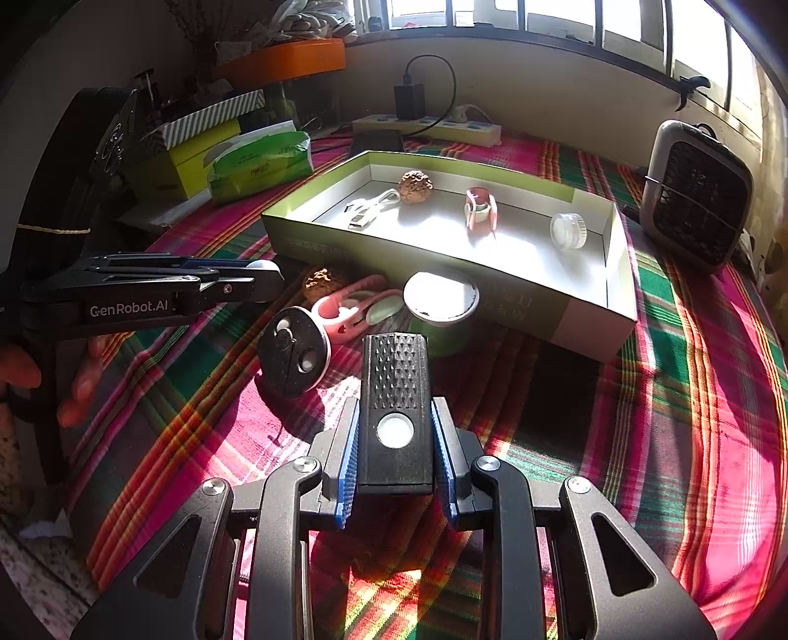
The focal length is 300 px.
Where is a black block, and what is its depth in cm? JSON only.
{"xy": [395, 394], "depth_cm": 11.2}
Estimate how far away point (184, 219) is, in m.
0.316
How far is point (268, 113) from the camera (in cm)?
45.6
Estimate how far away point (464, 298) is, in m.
0.131
